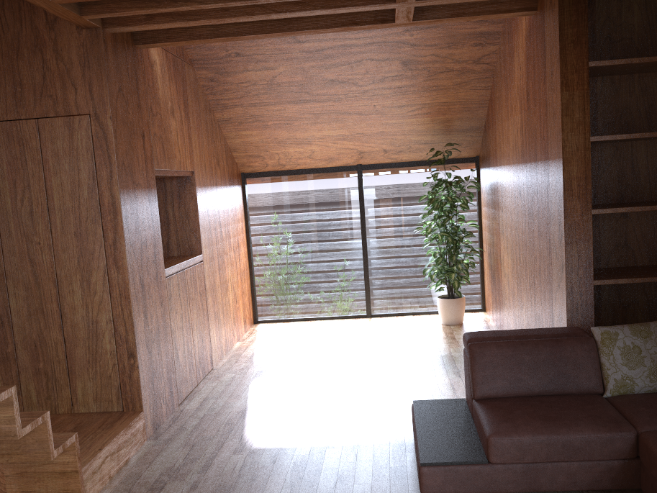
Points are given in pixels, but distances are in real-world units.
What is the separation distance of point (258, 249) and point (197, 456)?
338 centimetres

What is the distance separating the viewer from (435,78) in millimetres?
5216

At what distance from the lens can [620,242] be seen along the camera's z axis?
3732 mm

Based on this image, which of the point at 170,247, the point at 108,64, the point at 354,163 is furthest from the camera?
the point at 354,163

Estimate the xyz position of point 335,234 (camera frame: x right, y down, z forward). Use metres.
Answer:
(0.07, -0.12, 6.50)

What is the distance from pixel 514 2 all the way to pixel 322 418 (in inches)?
105

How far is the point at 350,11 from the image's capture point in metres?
3.44

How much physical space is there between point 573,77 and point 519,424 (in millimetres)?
1785

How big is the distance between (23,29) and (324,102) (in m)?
2.57

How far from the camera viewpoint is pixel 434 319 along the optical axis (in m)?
6.21

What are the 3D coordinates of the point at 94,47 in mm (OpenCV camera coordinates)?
(-1247, -1059, 3459)

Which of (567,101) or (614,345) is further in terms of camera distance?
(567,101)

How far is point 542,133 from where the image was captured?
12.2ft

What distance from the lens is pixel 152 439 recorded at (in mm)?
3680

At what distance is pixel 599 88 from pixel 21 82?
3223 millimetres

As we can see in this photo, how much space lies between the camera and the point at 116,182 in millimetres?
3527

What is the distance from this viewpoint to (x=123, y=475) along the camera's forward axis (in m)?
3.23

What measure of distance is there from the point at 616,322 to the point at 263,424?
2198mm

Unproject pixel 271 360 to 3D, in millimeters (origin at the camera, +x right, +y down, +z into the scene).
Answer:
(-462, 925, 5183)

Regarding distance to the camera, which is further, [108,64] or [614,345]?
[108,64]

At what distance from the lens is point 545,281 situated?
12.5 ft

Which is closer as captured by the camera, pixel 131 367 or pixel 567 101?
pixel 567 101

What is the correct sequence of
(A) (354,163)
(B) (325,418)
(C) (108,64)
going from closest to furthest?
(C) (108,64) < (B) (325,418) < (A) (354,163)
